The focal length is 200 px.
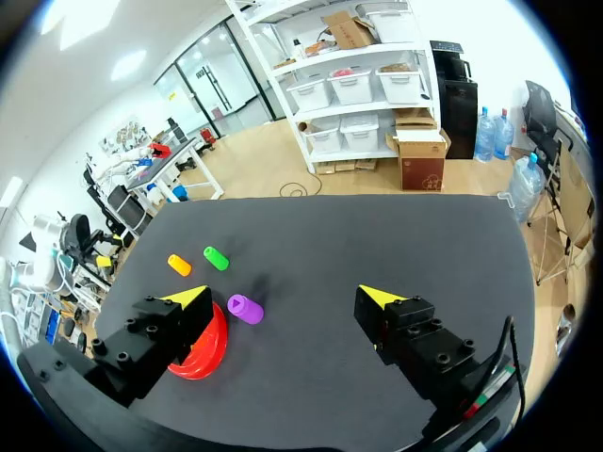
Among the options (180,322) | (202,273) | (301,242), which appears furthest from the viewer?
(202,273)

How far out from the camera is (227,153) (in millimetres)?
3149

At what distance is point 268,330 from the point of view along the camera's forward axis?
0.27 m

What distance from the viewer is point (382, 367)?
0.18 m

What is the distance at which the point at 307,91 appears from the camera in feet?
4.08

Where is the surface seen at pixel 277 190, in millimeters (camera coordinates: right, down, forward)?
(-120, -274, 1850)

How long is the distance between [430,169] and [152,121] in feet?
17.73

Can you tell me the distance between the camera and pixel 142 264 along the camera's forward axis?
54.8 cm

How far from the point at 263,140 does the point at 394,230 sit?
2944 mm

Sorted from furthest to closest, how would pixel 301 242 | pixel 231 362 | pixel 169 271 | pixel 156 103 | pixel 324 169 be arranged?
pixel 156 103 → pixel 324 169 → pixel 169 271 → pixel 301 242 → pixel 231 362

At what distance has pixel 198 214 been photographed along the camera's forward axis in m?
0.59

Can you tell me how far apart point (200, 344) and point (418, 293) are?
35.2 centimetres

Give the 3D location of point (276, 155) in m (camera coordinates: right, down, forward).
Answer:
(-0.170, -0.787, 2.358)

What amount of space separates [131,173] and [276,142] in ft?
7.29

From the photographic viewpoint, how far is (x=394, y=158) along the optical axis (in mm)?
1539

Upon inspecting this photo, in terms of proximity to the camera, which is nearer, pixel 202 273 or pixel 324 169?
pixel 202 273

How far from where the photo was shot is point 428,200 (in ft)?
1.02

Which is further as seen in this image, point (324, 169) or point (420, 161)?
point (324, 169)

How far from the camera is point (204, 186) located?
2601 mm

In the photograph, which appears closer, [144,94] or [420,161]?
[420,161]

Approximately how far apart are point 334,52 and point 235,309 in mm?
1338

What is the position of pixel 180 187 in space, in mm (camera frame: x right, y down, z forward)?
(-1589, -465, 2552)

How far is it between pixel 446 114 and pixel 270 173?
5.930ft
